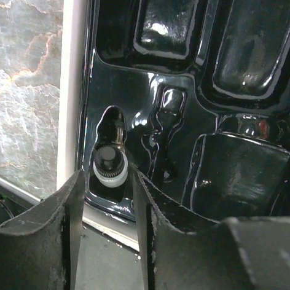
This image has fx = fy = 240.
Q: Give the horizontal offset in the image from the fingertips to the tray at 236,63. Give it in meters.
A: 0.072 m to the right
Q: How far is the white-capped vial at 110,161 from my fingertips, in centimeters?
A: 1.3 cm
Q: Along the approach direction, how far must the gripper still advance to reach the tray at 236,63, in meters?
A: 0.040 m
